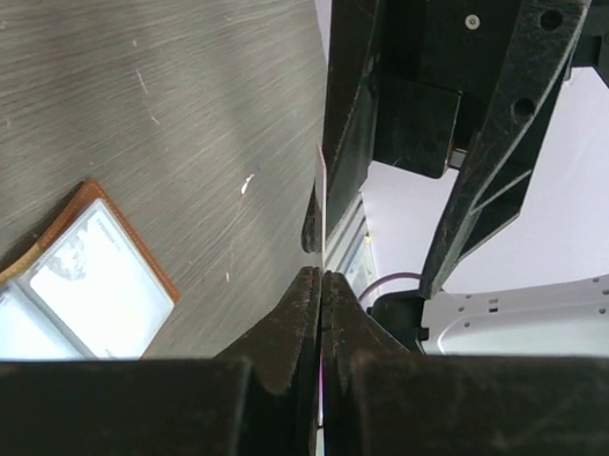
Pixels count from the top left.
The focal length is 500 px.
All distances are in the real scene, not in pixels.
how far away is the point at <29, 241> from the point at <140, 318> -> Approx. 7.9 cm.
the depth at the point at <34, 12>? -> Approx. 25.9 cm.
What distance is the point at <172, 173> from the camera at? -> Approx. 36.0 cm.
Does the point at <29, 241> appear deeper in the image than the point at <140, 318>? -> No.
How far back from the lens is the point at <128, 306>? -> Approx. 29.5 cm.
